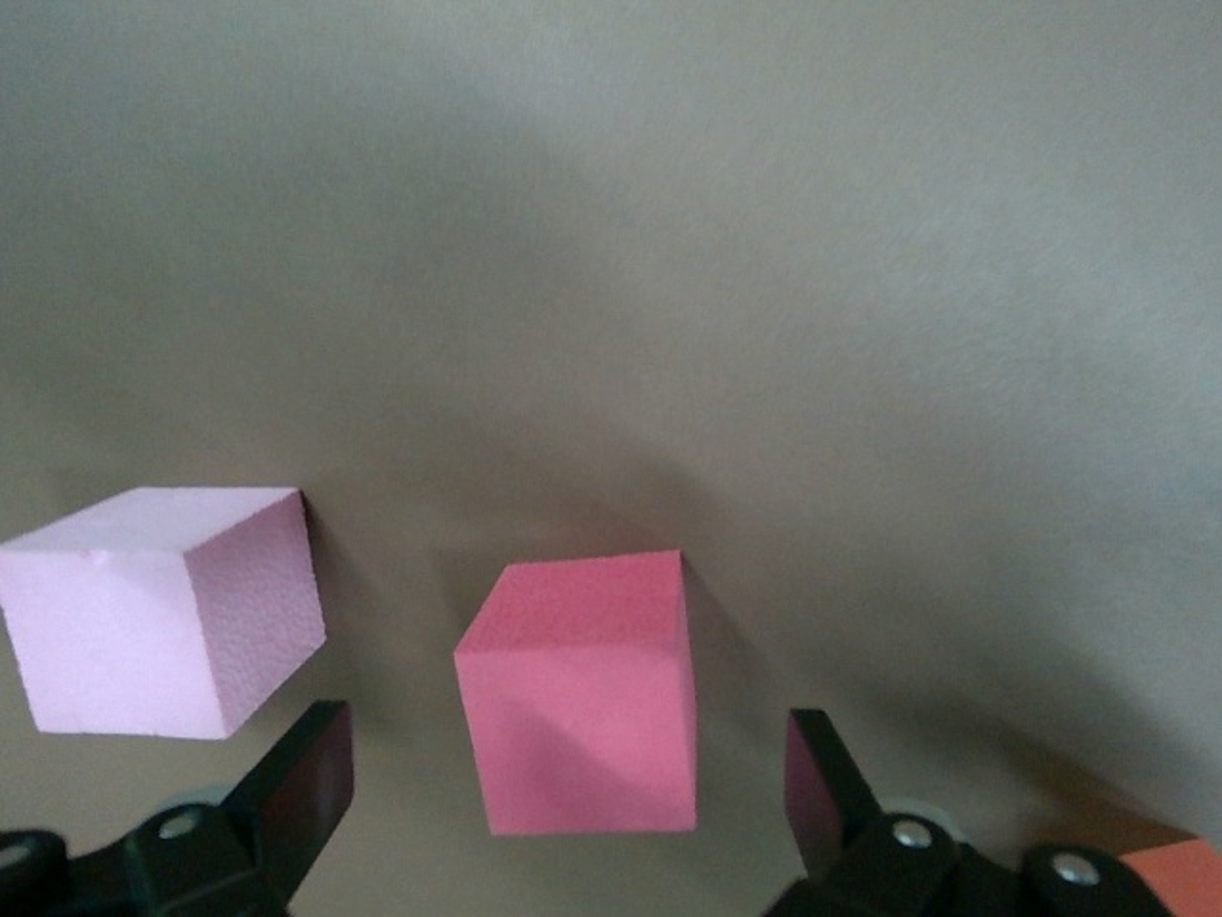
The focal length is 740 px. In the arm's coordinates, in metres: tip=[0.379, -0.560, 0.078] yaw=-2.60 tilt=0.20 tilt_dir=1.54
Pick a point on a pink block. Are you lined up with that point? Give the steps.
Pink block: at (163, 610)
Spot straight below the gripper: (586, 688)
Error right in the image ≈ -0.118 m
Error up in the image ≈ 0.016 m
Image right, in the arm's axes = (cos(yaw), sin(yaw)) = (cos(-2.60), sin(-2.60)) = (-0.857, -0.516)
Image up, in the arm's axes = (-sin(yaw), cos(yaw)) = (0.516, -0.857)
Move = error right · image right + error up · image up = -0.118 · (-0.857, -0.516) + 0.016 · (0.516, -0.857) = (0.109, 0.047) m
Target = tip + move = (0.379, -0.560) + (0.109, 0.047) = (0.488, -0.513) m
Length of the move = √(0.109² + 0.047²) = 0.119 m
Lined up (within 0.02 m)? 0.119 ≥ 0.02, so no
